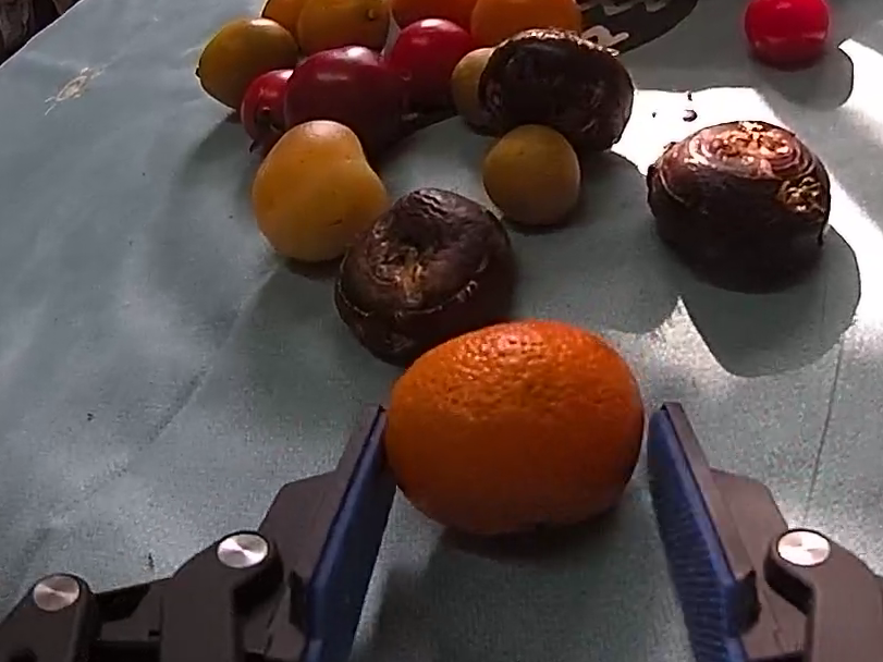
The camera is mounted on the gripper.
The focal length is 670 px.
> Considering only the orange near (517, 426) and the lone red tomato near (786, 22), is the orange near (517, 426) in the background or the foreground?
The foreground
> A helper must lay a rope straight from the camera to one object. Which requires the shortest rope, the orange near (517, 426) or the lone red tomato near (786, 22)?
The orange
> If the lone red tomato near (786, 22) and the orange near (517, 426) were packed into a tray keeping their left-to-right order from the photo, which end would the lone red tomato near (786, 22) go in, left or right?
Right
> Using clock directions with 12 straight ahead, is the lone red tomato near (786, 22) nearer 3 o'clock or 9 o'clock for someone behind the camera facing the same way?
3 o'clock
